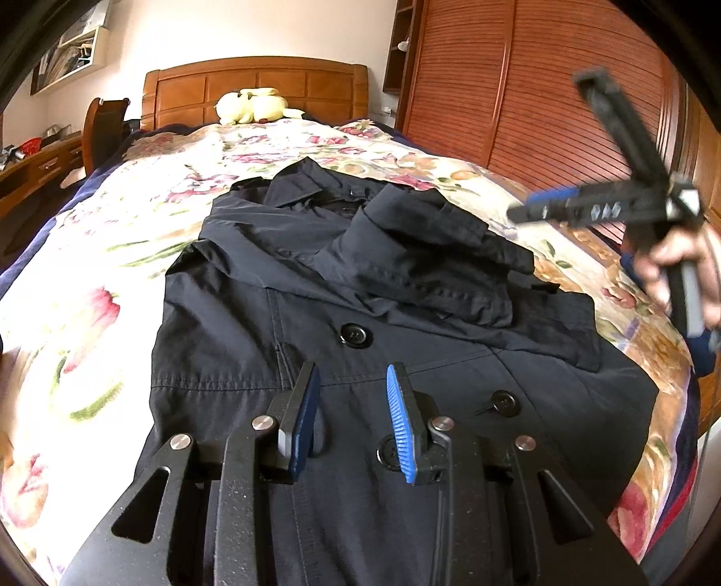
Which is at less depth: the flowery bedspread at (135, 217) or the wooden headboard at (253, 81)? the flowery bedspread
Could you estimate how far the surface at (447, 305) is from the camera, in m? 0.231 meters
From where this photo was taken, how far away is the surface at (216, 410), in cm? 14.7 centimeters
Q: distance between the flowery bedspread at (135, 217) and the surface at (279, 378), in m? 0.450 meters
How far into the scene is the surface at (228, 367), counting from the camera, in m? 0.173 meters
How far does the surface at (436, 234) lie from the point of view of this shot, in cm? 21.5 centimeters
